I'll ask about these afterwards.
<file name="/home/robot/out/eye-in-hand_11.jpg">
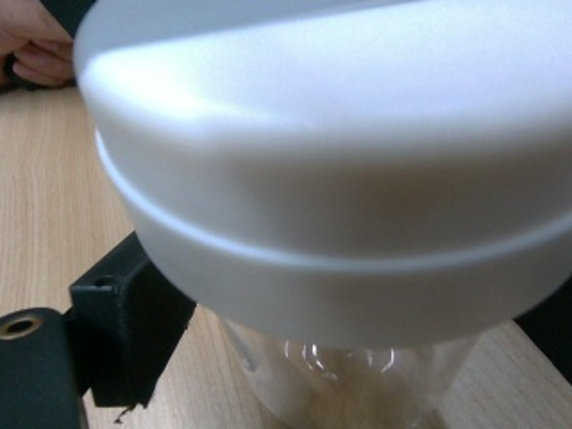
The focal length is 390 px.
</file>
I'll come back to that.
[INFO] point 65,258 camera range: 17.9 cm
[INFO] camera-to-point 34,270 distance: 17.6 cm
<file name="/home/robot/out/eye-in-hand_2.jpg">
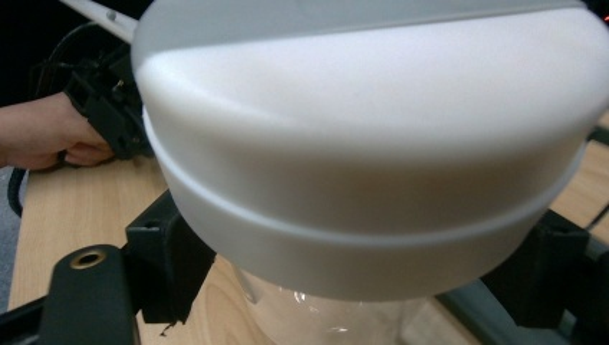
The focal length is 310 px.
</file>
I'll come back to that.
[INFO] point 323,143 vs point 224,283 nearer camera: Point 323,143
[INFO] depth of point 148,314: 7.1 cm
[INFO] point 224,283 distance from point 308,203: 19.2 cm
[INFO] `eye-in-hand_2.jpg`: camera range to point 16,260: 24.3 cm
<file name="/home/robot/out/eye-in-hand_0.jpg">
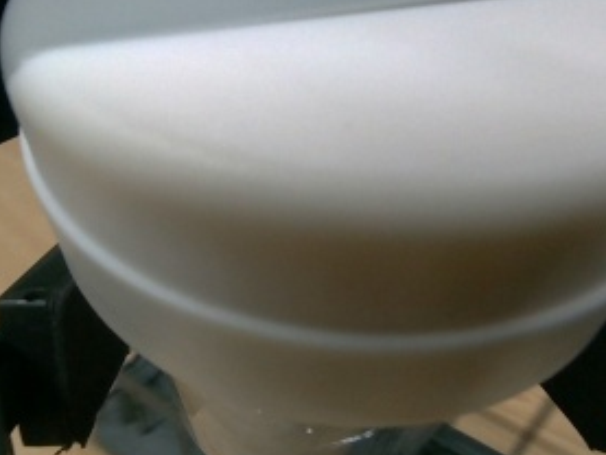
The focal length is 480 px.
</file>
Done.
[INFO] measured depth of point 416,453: 24.7 cm
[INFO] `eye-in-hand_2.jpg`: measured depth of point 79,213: 27.8 cm
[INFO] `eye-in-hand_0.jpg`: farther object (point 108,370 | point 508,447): Point 508,447
